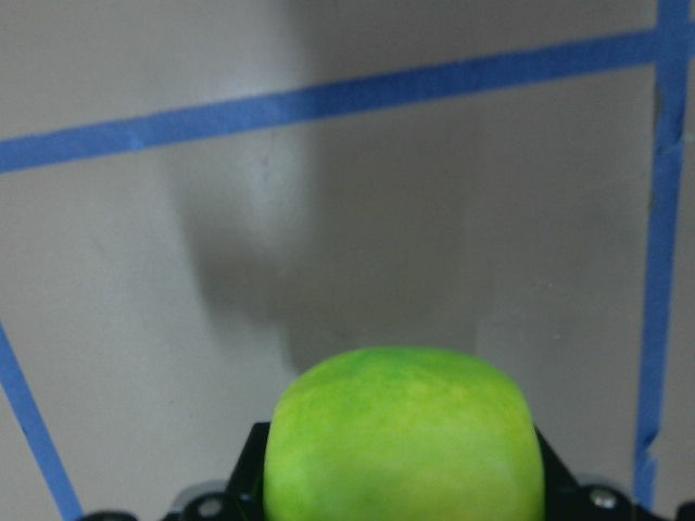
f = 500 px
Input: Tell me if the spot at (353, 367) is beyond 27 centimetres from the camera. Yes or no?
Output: No
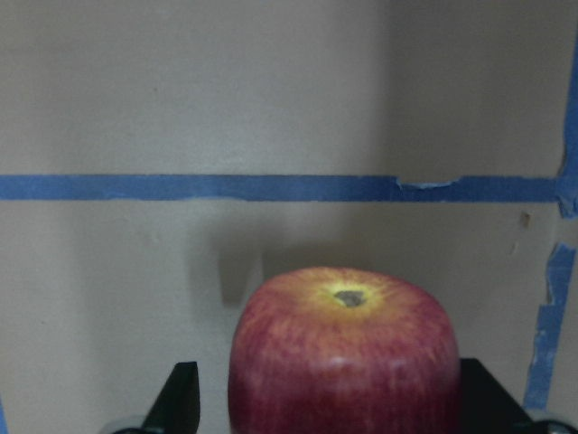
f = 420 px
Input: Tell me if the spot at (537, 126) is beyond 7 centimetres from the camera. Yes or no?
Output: Yes
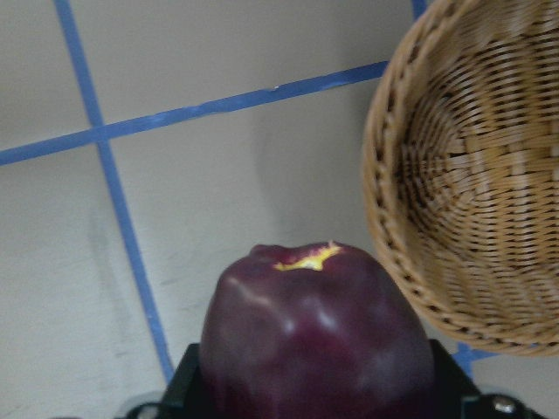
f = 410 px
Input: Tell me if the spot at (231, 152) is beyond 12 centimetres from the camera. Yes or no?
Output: Yes
